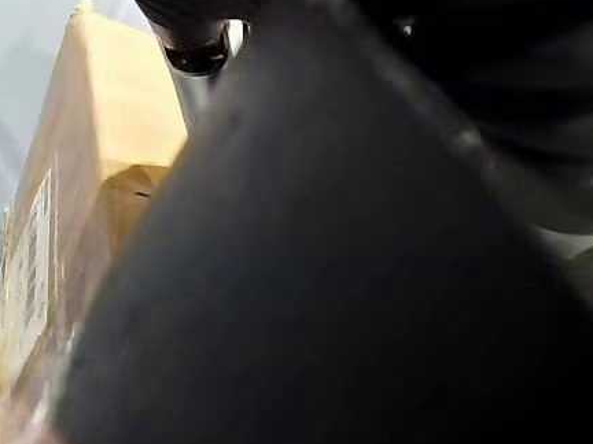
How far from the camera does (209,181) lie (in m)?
0.074

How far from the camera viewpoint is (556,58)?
1.97 inches

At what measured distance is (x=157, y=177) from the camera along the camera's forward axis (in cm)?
11.7

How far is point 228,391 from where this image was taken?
6.2cm

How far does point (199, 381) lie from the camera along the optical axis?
65 millimetres

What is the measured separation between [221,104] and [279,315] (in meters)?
0.039

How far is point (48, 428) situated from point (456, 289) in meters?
0.090

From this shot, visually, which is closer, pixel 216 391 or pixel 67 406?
pixel 216 391

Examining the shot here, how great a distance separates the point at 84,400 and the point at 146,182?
0.055 m

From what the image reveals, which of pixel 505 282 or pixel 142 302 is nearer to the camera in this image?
pixel 505 282

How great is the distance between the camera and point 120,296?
0.084 meters

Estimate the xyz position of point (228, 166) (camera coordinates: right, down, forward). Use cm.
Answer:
(-1.1, -0.9, 7.2)

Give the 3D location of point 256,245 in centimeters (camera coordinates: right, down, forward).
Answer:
(-0.6, 0.4, 6.6)

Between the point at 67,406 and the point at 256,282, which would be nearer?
the point at 256,282

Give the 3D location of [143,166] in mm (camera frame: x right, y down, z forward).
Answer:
(-40, -14, 118)

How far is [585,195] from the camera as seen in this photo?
0.192 feet

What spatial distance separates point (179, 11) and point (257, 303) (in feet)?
0.183

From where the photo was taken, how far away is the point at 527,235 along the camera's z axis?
0.051 m

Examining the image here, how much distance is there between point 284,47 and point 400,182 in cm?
2.9

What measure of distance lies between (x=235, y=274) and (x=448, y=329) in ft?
0.106

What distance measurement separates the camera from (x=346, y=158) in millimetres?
61
